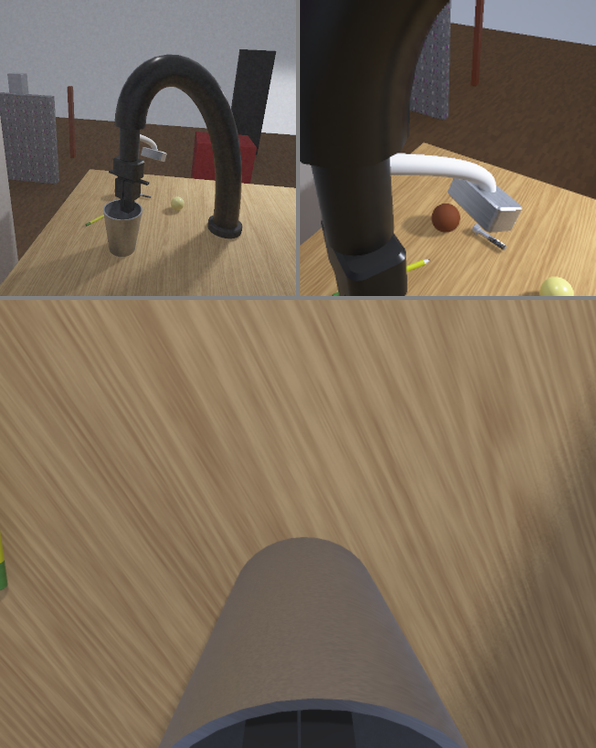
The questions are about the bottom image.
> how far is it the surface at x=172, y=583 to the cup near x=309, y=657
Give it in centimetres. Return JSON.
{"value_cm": 11.1}
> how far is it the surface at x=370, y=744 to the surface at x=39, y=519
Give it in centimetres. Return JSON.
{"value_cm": 15.6}
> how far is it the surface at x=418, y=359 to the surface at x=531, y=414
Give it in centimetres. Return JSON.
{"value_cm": 4.8}
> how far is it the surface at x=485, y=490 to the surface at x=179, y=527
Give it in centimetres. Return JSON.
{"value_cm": 12.4}
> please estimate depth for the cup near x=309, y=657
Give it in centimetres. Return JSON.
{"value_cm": 12.1}
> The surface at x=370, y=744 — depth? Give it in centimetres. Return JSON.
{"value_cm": 18.2}
